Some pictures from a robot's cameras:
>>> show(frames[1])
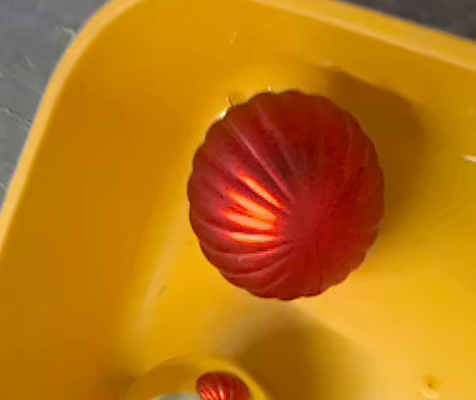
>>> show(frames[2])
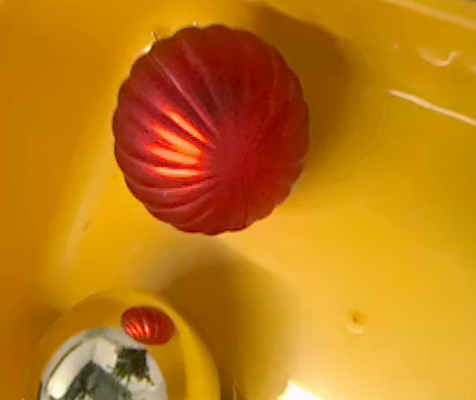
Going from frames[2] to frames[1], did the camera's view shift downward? No
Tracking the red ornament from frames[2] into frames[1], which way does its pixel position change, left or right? Right
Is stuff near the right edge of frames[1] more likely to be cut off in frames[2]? No
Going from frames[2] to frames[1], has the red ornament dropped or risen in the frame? Dropped
